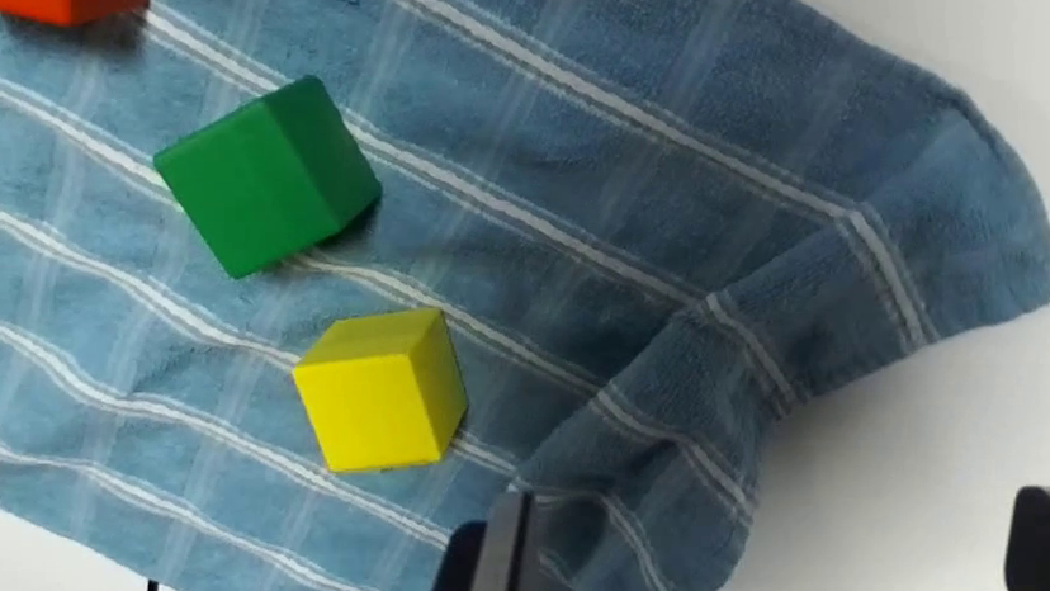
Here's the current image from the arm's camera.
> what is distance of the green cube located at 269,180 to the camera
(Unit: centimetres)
30 centimetres
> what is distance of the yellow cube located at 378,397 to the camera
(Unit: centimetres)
34 centimetres
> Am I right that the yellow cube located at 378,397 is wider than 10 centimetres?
no
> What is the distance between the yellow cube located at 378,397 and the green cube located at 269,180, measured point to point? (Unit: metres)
0.09 metres
